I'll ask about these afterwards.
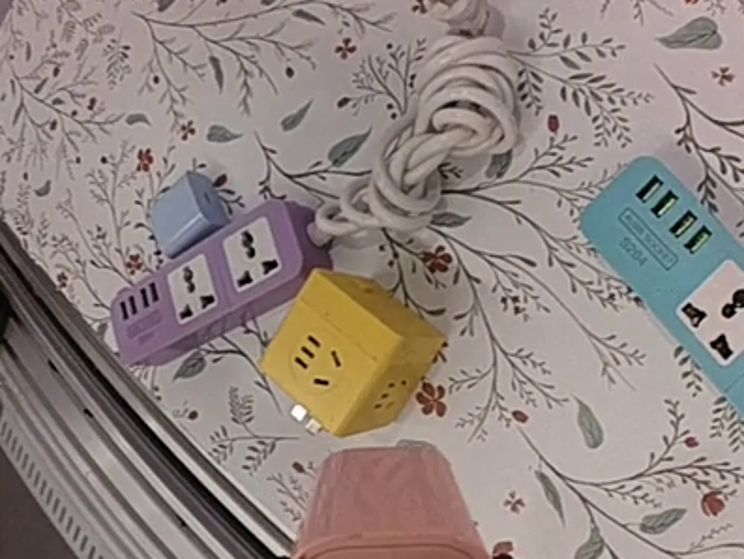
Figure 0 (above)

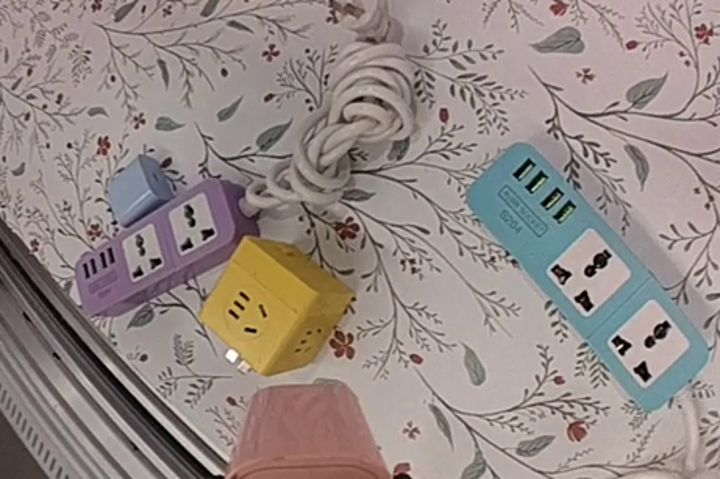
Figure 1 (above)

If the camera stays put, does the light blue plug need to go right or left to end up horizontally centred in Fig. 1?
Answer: right
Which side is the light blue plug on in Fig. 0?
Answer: left
